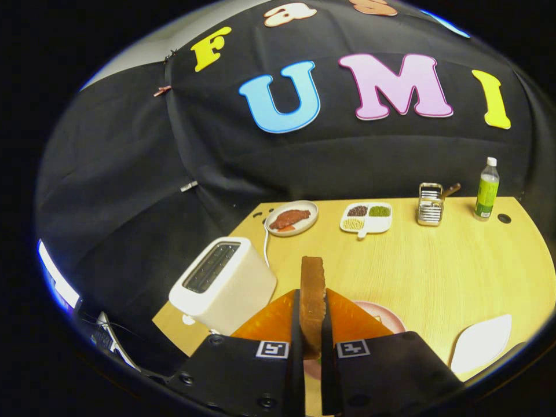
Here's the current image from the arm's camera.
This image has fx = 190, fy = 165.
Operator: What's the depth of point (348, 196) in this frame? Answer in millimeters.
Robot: 714 mm
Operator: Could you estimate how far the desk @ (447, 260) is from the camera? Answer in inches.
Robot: 10.9 in
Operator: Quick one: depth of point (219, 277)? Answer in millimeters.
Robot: 274 mm
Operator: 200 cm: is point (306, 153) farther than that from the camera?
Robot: no
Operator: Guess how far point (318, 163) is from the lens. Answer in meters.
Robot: 0.687 m
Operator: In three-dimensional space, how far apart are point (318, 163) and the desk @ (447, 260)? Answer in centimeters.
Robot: 57.0 cm
